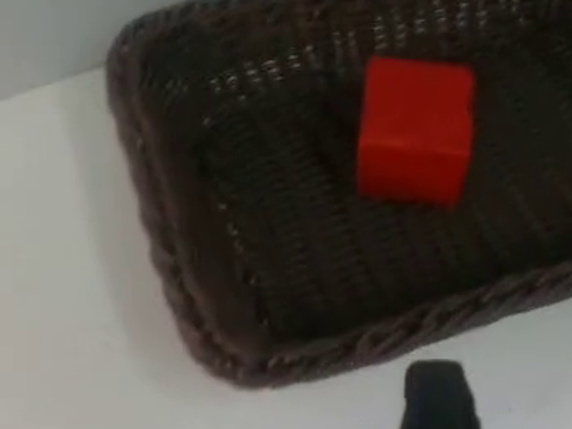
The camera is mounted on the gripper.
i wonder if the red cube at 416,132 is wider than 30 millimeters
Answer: yep
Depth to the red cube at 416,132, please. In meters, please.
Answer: Depth: 0.445 meters.
